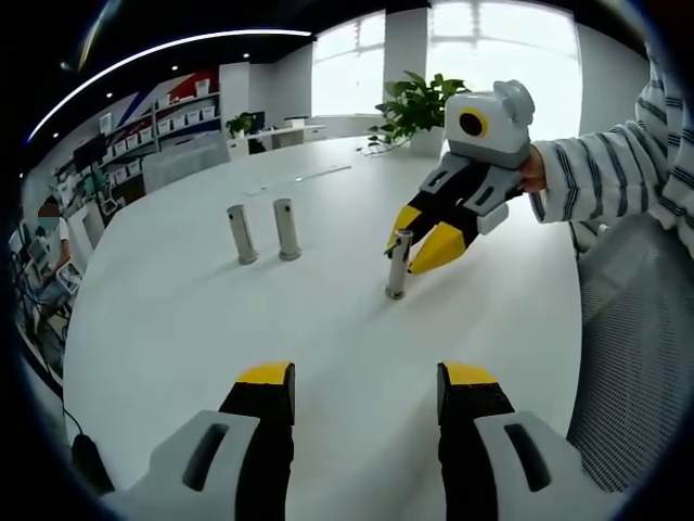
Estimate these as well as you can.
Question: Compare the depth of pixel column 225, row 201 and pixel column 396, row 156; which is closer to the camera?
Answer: pixel column 225, row 201

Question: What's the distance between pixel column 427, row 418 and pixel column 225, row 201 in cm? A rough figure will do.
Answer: 49 cm

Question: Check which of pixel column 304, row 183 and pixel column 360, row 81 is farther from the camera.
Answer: pixel column 360, row 81

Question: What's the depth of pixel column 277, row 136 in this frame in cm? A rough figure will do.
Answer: 315 cm

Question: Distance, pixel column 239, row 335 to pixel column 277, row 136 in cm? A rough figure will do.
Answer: 392 cm

